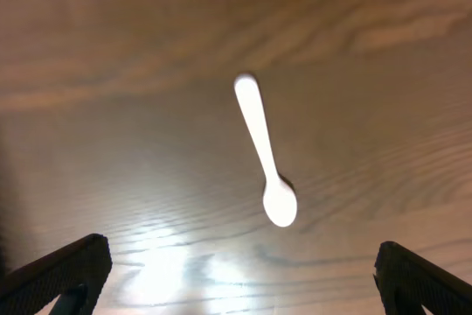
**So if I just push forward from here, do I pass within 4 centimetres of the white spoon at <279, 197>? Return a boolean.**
False

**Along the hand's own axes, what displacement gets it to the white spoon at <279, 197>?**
Right 3.9 centimetres, then down 9.0 centimetres, then forward 17.9 centimetres

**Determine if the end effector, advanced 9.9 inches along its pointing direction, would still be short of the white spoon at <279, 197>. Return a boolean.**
False

